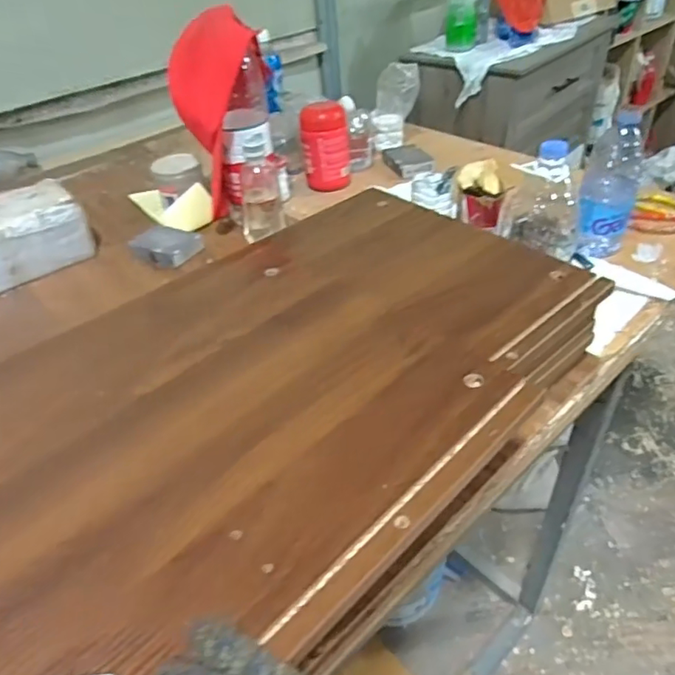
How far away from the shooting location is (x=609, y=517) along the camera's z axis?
4.757 ft

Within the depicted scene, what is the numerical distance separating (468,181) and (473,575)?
3.172 ft

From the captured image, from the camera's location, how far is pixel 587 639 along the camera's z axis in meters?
1.208

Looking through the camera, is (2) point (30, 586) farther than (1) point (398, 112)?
No

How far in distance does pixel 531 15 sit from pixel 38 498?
1.755 metres

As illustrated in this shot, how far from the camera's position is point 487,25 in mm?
1766

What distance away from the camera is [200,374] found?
491 millimetres

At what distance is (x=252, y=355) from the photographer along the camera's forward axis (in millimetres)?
499

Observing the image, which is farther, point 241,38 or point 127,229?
point 127,229

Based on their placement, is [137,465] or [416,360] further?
[416,360]

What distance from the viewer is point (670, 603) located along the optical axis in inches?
49.63

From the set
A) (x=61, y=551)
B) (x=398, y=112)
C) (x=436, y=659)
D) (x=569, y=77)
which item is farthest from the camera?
(x=569, y=77)

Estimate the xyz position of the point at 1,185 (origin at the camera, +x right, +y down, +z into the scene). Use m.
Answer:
(-0.716, -0.324, 1.171)

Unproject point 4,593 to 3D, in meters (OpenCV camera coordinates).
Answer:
(-0.202, 0.155, 0.332)

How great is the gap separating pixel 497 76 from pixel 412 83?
0.611 meters

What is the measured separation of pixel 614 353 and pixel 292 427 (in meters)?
0.419

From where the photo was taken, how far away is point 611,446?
1617 millimetres

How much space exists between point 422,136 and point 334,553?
41.02 inches

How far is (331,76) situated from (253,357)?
1.546 meters

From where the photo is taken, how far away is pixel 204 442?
423 mm

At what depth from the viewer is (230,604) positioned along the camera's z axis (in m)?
0.318

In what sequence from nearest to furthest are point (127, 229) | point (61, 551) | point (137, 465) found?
1. point (61, 551)
2. point (137, 465)
3. point (127, 229)

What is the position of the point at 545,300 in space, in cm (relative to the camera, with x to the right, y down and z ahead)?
(20.3, -3.6, 53.6)
